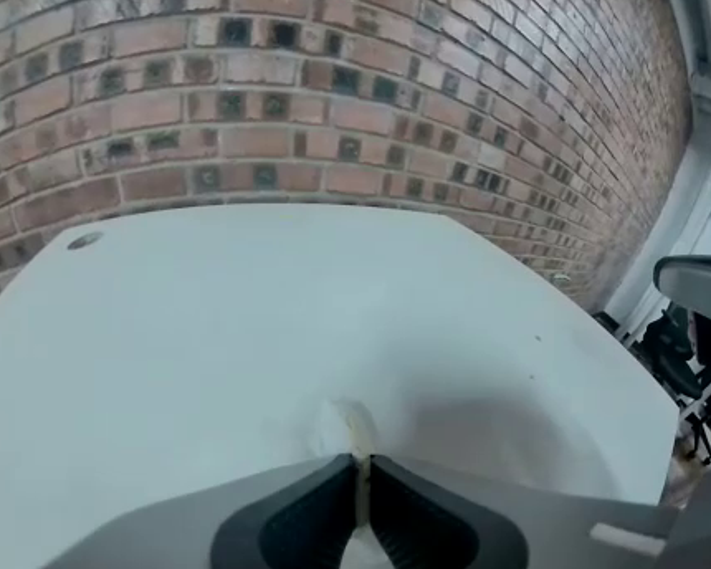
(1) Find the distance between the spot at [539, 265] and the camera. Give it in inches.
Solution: 37.9
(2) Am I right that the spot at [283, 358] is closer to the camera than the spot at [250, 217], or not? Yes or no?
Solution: yes
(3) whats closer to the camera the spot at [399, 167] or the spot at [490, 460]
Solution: spot at [490, 460]
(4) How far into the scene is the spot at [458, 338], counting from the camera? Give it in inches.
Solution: 8.0
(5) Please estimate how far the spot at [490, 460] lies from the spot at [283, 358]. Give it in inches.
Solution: 5.7
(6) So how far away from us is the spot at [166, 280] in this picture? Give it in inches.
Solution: 8.2
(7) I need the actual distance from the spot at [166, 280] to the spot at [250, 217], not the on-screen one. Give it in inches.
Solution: 7.6
